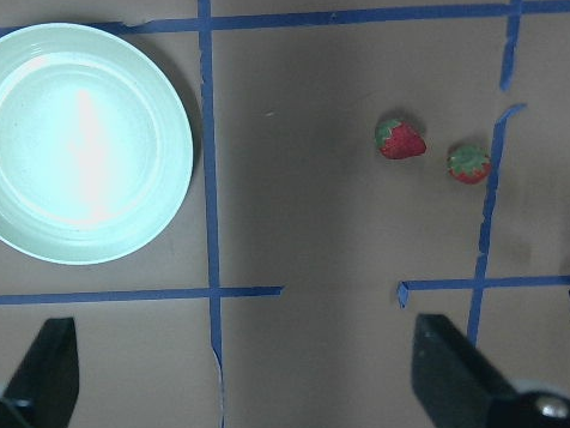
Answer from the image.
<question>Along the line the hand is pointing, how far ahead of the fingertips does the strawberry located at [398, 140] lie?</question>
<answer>About 0.288 m</answer>
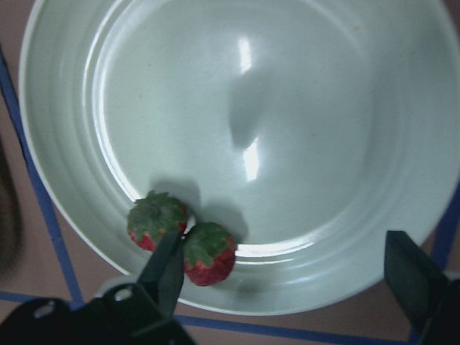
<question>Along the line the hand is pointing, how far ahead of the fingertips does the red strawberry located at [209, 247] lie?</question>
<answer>About 0.031 m</answer>
